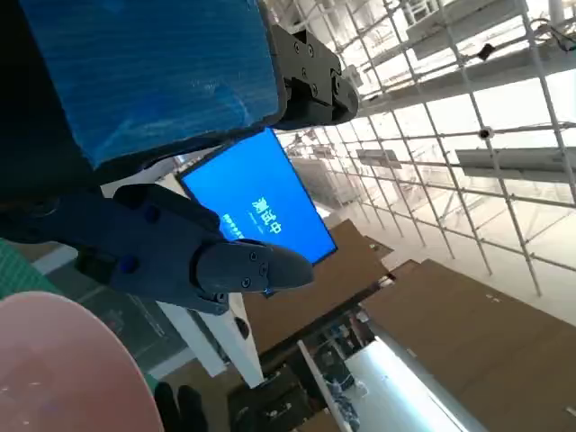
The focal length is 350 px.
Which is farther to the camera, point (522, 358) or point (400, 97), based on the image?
point (400, 97)

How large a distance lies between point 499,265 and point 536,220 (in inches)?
20.83

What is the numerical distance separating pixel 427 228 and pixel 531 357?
90.67 inches

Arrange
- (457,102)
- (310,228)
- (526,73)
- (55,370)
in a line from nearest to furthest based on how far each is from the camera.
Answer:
(55,370) → (310,228) → (526,73) → (457,102)

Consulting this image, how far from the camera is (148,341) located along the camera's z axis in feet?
4.422

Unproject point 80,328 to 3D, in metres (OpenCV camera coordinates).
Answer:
(-0.181, 0.096, 0.307)

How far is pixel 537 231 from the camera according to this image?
10.343ft

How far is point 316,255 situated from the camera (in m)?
1.274

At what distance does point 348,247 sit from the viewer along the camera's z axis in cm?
409.6

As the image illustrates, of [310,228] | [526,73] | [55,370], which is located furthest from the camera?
[526,73]

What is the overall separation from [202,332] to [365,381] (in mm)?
2608

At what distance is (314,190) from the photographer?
601.7 cm

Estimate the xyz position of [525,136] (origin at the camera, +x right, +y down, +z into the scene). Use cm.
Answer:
(187.8, -64.7, 275.5)

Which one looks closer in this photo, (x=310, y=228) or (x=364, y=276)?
(x=310, y=228)

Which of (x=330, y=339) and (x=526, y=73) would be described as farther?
(x=330, y=339)

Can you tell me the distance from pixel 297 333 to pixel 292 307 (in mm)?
264

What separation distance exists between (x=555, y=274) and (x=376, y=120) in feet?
8.455

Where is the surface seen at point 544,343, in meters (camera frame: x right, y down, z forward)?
(1.708, 0.830, 2.319)

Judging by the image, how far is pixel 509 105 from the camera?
2676 millimetres

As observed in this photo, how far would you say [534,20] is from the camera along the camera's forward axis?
206.8cm

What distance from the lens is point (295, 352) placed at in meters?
3.446

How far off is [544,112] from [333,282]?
2.385 metres

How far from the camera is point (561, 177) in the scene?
102.16 inches
